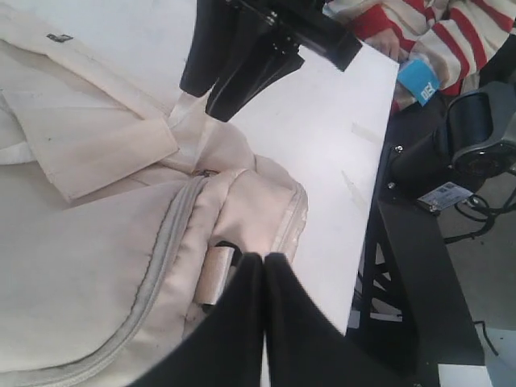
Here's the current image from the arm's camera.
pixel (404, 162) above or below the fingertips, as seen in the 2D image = above
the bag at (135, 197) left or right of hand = left
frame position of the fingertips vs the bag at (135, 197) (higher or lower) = lower
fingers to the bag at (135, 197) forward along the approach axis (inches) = 5
